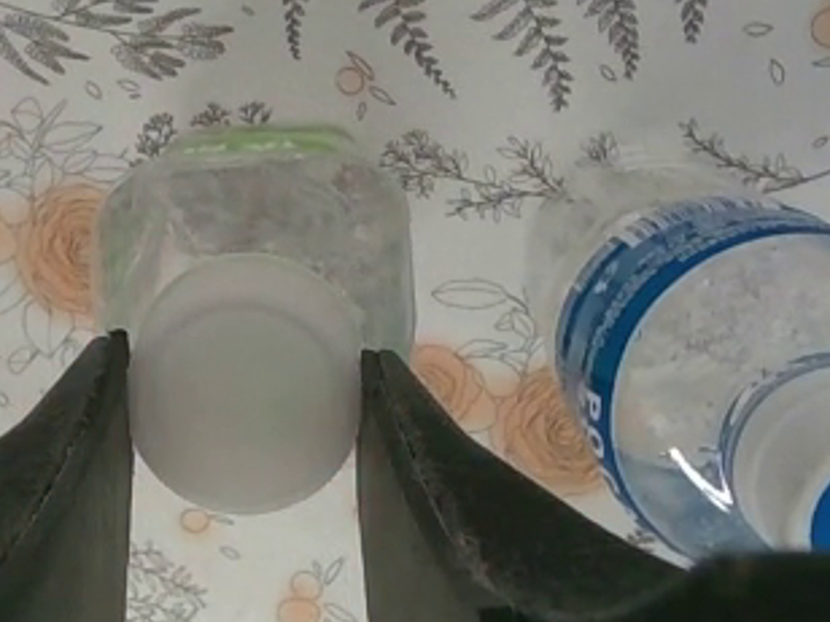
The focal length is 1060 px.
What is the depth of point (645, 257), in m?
0.193
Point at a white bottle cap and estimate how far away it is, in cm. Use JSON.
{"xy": [243, 381], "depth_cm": 14.7}
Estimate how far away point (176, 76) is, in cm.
29.5
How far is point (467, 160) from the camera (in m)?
0.290
